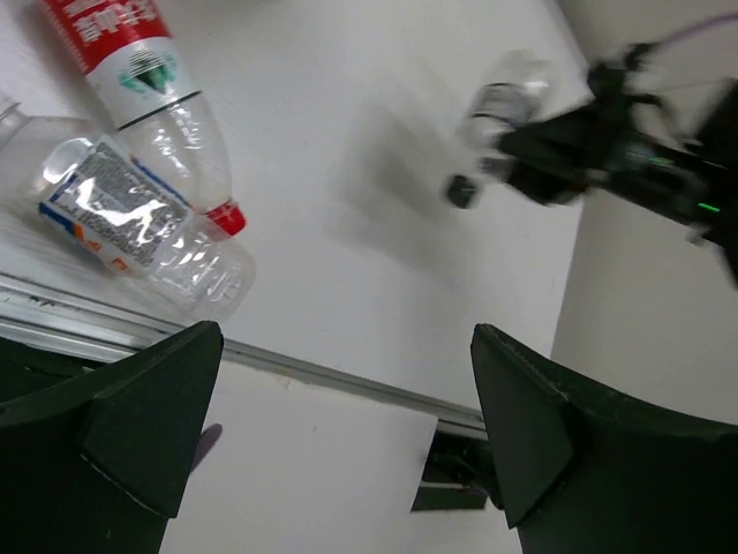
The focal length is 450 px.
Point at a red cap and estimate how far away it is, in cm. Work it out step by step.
Position in the image: (228, 216)
Edges: (219, 206), (236, 233)
Span in the image = sqrt((236 - 219)^2 + (233 - 206)^2) = 32 px
Actual span ≈ 2.5 cm
Depth = focal length * actual span / span in the image = 450 * 2.5 / 32 = 35.2 cm
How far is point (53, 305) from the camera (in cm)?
31.5
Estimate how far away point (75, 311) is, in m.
0.33
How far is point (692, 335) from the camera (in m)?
0.79
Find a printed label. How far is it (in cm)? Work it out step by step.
Position in the image: (119, 212)
Edges: (87, 248), (145, 175)
Span in the image = sqrt((145 - 87)^2 + (248 - 175)^2) = 93 px
Actual span ≈ 5.8 cm
Depth = focal length * actual span / span in the image = 450 * 5.8 / 93 = 28.1 cm
